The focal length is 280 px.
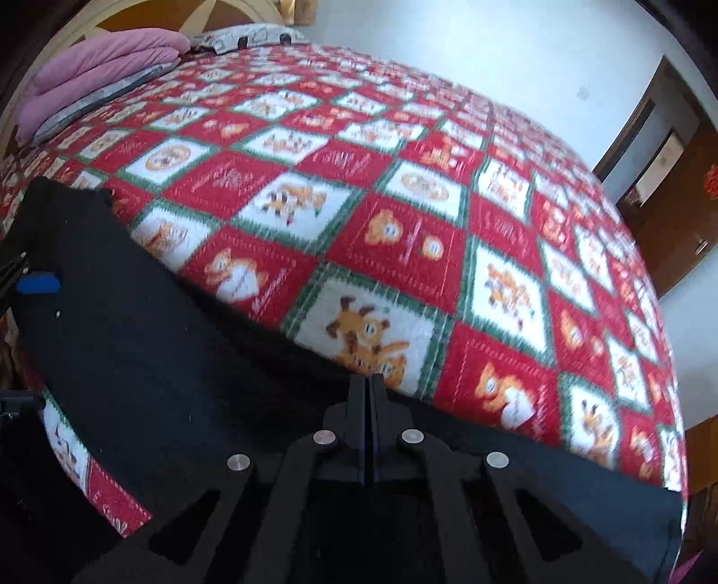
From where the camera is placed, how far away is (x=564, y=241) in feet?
1.028

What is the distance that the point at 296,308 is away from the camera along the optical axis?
16.3cm

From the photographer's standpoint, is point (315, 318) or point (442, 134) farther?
point (442, 134)

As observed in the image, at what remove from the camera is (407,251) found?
20.4cm

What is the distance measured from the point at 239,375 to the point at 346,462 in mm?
78

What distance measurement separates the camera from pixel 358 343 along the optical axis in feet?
0.512

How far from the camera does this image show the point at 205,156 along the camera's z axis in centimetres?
22.9

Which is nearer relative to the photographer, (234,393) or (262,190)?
(234,393)

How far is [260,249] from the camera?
7.25 inches

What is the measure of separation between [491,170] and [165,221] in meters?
0.421

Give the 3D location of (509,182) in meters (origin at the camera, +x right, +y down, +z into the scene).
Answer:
(0.225, -0.193, 0.345)

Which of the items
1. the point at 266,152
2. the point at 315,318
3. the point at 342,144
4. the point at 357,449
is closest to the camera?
the point at 357,449

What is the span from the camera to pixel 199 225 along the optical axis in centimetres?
18.5

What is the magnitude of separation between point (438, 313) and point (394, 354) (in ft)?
0.148

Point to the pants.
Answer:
(157, 359)

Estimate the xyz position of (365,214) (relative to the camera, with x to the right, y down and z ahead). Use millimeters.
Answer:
(2, -78, 221)

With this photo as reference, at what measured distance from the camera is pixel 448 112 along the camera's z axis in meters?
0.488

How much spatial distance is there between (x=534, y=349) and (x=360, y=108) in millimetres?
462
